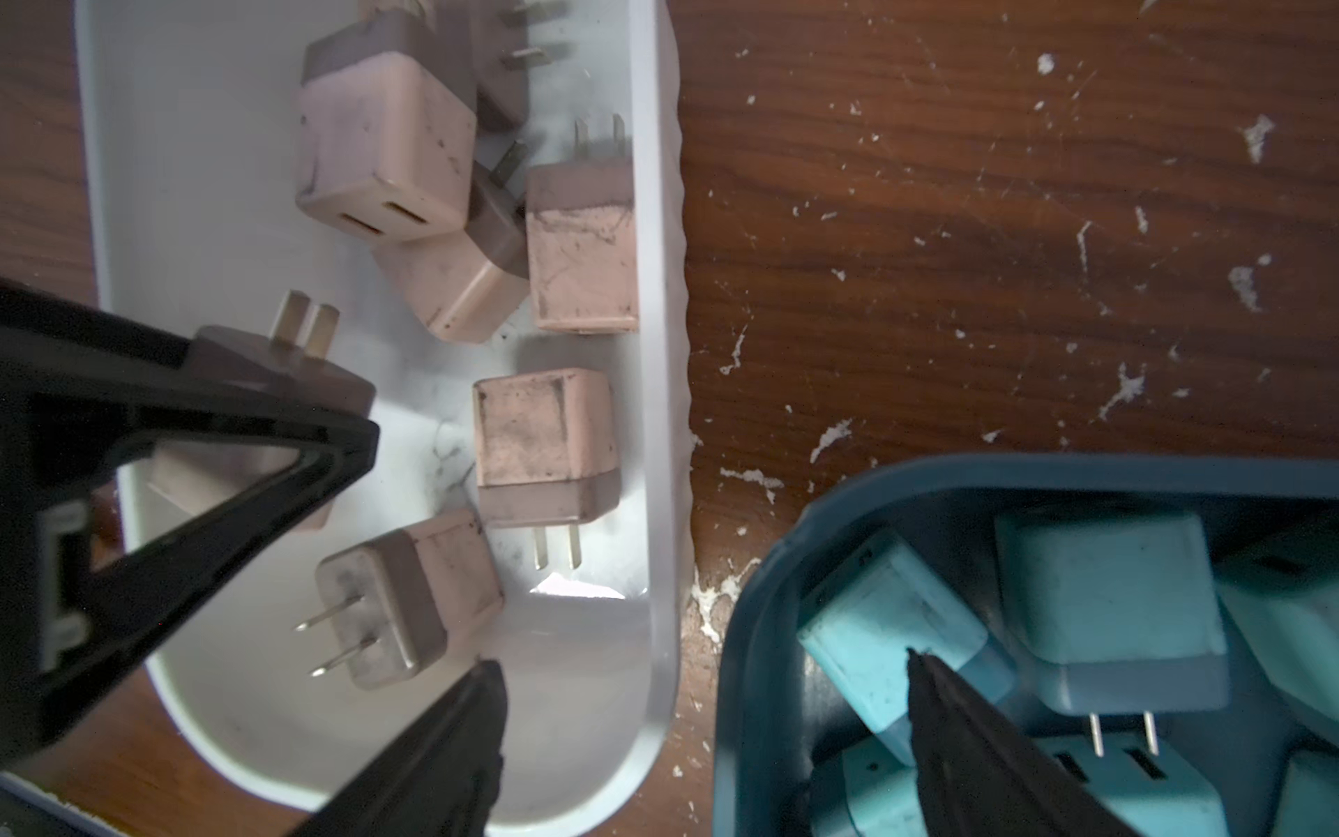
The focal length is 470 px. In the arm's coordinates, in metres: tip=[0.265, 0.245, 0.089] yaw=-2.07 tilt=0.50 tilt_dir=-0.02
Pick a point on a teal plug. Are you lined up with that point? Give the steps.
Teal plug: at (1113, 620)
Where the gripper would land: (710, 675)
Error right in the picture: about 0.093 m
Error up in the picture: about 0.004 m
Picture right, in the arm's axes = (cos(yaw), sin(yaw)) = (cos(-2.07), sin(-2.07)) = (-0.479, -0.878)
Picture up, in the arm's axes = (-sin(yaw), cos(yaw)) = (0.878, -0.479)
Move = error right * picture right + error up * picture up = 0.093 * (-0.479, -0.878) + 0.004 * (0.878, -0.479) = (-0.041, -0.084) m
New position = tip + move = (0.265, 0.245) + (-0.041, -0.084) = (0.224, 0.161) m
Length of the move = sqrt((-0.041)^2 + (-0.084)^2) = 0.093 m
Lined up (within 0.02 m)? 0.093 >= 0.02, so no
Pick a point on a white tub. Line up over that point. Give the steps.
White tub: at (206, 242)
Where the gripper would land: (710, 675)
Error right in the picture: about -0.162 m
Error up in the picture: about 0.101 m
Picture right, in the arm's axes = (cos(yaw), sin(yaw)) = (cos(-2.07), sin(-2.07)) = (-0.479, -0.878)
Picture up, in the arm's axes = (-sin(yaw), cos(yaw)) = (0.878, -0.479)
Move = error right * picture right + error up * picture up = -0.162 * (-0.479, -0.878) + 0.101 * (0.878, -0.479) = (0.166, 0.094) m
New position = tip + move = (0.265, 0.245) + (0.166, 0.094) = (0.431, 0.339) m
Length of the move = sqrt(0.166^2 + 0.094^2) = 0.191 m
Lined up before the move (within 0.02 m)? 0.191 >= 0.02, so no
